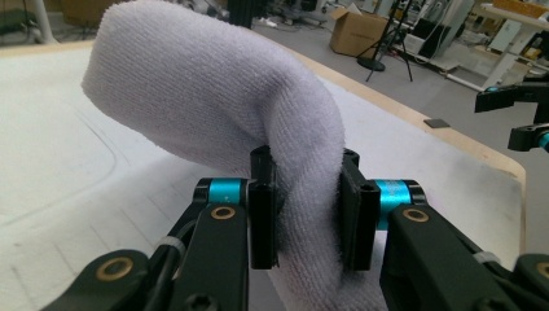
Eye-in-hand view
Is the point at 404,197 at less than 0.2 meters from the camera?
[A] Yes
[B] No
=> A
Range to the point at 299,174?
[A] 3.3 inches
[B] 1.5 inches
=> A
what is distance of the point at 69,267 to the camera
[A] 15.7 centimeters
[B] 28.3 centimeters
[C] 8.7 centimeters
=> A
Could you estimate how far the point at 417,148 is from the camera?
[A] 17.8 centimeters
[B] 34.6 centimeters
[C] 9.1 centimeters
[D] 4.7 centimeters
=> B
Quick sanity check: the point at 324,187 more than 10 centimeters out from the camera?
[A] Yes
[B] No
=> B
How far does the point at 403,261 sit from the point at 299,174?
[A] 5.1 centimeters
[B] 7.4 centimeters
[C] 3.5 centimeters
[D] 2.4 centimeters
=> C
